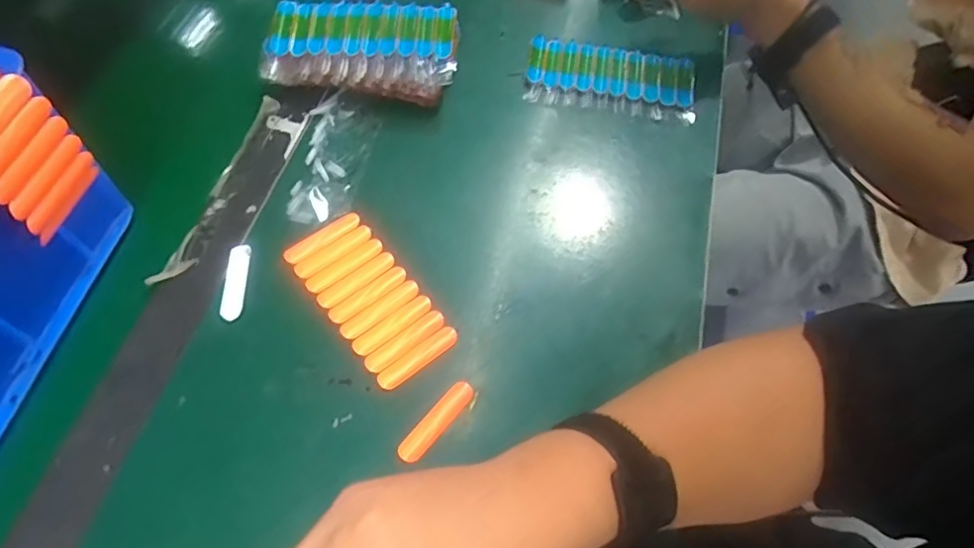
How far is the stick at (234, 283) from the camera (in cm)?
41.5
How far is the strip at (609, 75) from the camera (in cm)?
52.5
